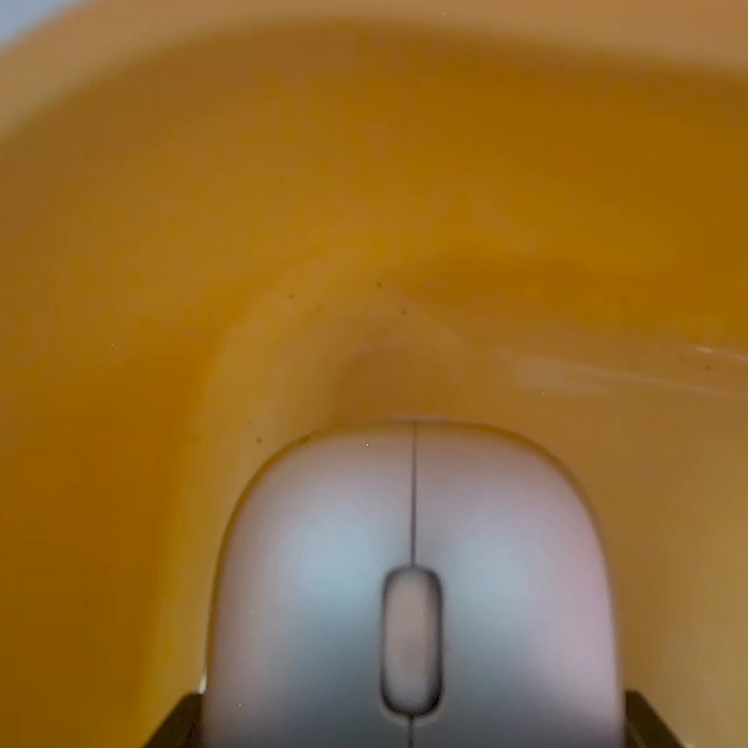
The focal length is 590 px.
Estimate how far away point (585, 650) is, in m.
0.078
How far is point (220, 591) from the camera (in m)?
0.081
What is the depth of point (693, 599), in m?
0.107
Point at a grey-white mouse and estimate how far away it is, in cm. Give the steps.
Position in the image: (411, 698)
Opposite edges: (208, 671), (618, 671)
Size in pixels = 618 - 208 = 410 px
Real size: about 5.4 cm
Distance from the camera = focal length * real size / size in pixels = 590 * 5.4 / 410 = 7.8 cm
